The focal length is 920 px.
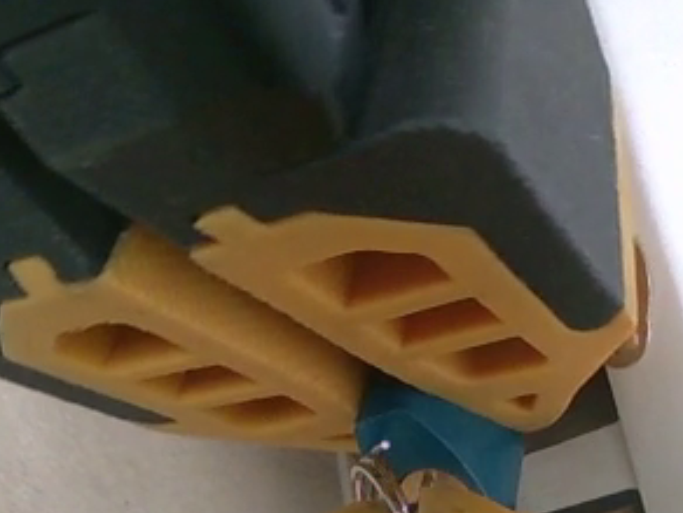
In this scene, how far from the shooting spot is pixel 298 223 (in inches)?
2.50

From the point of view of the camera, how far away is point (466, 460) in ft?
0.323

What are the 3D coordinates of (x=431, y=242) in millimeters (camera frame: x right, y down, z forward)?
(7, -1, 66)

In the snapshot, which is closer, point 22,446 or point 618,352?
point 618,352

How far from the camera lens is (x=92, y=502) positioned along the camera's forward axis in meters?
0.179

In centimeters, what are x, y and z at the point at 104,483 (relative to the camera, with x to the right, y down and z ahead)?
(-4.5, 4.3, 18.1)

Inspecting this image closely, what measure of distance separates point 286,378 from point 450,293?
2.3 cm

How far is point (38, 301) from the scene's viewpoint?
74mm

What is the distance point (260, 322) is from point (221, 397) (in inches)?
0.53

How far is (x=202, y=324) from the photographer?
8.0 cm

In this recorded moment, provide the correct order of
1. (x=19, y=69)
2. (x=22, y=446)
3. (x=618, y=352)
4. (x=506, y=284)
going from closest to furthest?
1. (x=19, y=69)
2. (x=506, y=284)
3. (x=618, y=352)
4. (x=22, y=446)

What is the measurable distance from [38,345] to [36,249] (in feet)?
0.051

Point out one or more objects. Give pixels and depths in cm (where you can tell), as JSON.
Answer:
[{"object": "blue padlock", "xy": [436, 439], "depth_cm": 9.7}, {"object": "small metal ring", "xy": [373, 476]}]

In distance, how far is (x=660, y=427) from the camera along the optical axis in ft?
0.378

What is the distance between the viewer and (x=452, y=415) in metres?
0.100

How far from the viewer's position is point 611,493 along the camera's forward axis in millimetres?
121

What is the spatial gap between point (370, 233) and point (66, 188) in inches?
0.89

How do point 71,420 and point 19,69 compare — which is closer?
point 19,69
